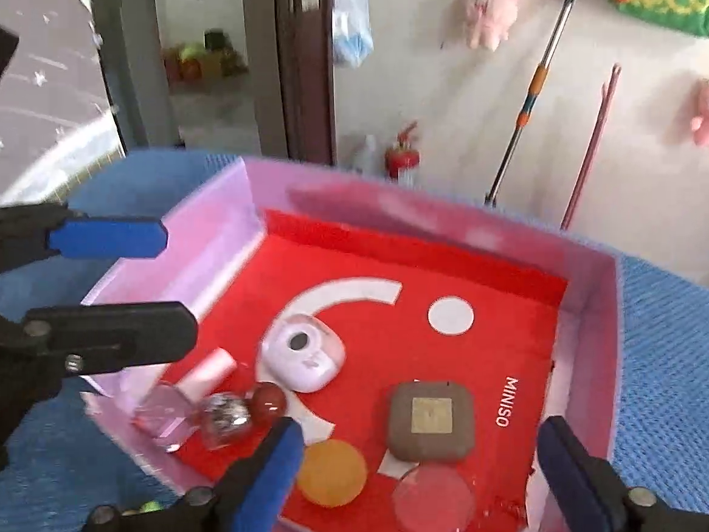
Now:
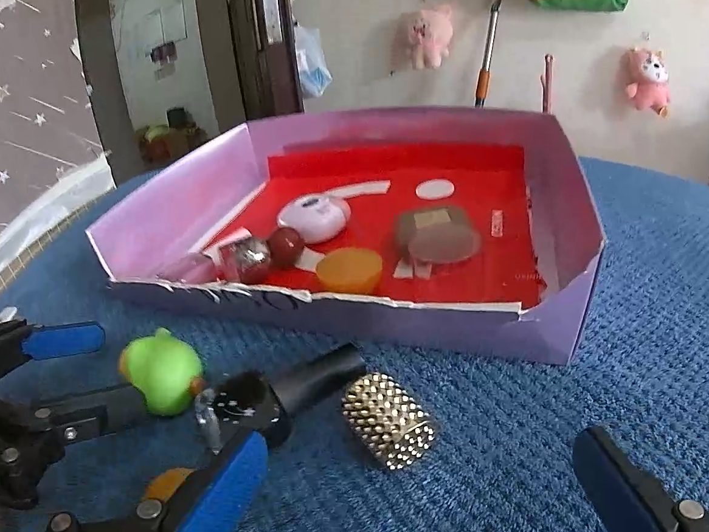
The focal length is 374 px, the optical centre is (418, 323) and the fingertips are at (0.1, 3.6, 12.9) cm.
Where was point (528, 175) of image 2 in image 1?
[564, 311]
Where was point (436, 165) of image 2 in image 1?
[459, 274]
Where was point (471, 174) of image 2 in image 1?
[497, 296]
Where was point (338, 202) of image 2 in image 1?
[331, 347]
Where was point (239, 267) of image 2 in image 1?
[218, 434]
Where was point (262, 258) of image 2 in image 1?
[242, 422]
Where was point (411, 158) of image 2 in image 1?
[431, 257]
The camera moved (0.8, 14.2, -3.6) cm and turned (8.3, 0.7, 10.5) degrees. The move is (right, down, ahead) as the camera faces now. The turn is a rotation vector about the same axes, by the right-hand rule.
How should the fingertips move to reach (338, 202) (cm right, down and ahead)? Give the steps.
In image 1: (331, 347)
Lens distortion: small
With the camera's turn undone = (331, 347) rotated by (-8.3, -0.7, -10.5) degrees = (335, 419)
Shift in y = 419 - 202 = 217 px
Pixels from centre = 419 - 323 = 96 px
Depth = (focal length * move down - pixels from centre * move ahead) / shift = (374 * 14.2 - 96 * (-3.6)) / 217 = (5310.8 - (-345.6)) / 217 = 5656.4 / 217 = 26.1 cm
Right of the camera: about -5.9 cm
Down from the camera: about -8.9 cm
From the fingertips = (right, down, depth) - fingertips = (-5.9, -8.9, 26.1) - (0.1, 3.6, 12.9) = (-6.0, -12.5, 13.2) cm
Between the fingers? no
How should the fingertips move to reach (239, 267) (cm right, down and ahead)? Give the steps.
In image 1: (218, 434)
Lens distortion: too large to triangulate
Estimated depth: about 20.4 cm
Right of the camera: about -10.7 cm
Down from the camera: about -3.3 cm
From the fingertips = (right, down, depth) - fingertips = (-10.7, -3.3, 20.4) - (0.1, 3.6, 12.9) = (-10.8, -6.9, 7.5) cm
Between the fingers? no
